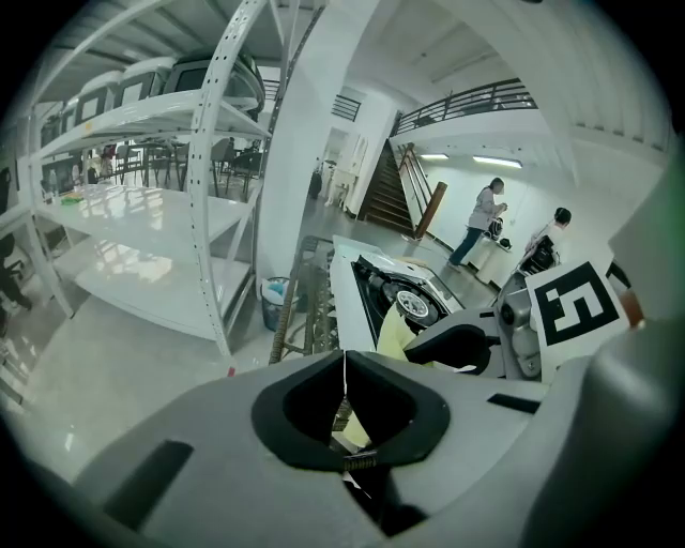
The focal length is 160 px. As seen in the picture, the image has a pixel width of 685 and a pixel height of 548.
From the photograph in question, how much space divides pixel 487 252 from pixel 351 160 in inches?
129.82

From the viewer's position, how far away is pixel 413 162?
3.682 meters

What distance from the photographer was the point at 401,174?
400.9cm

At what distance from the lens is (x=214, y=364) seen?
2.038 ft

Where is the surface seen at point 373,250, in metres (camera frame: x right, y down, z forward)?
(0.126, -0.076, 0.634)

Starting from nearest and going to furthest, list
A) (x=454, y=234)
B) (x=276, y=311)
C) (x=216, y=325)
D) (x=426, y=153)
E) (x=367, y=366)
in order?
1. (x=367, y=366)
2. (x=216, y=325)
3. (x=276, y=311)
4. (x=454, y=234)
5. (x=426, y=153)

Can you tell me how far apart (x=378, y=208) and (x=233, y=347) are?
3165 millimetres

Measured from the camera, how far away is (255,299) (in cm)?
102.9

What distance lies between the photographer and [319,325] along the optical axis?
0.299 meters

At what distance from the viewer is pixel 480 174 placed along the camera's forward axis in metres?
2.628

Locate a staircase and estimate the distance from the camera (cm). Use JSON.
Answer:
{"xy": [387, 195], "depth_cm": 343.1}

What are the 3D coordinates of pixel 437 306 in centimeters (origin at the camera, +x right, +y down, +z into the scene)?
(20.0, 7.7, 30.4)

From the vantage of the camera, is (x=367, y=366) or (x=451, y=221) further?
(x=451, y=221)

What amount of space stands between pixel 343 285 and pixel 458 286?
7.968 ft

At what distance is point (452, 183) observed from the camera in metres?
3.319

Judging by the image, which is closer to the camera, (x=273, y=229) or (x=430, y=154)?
(x=273, y=229)

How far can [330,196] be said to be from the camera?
10.410 ft

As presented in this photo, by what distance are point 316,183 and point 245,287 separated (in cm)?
304.5
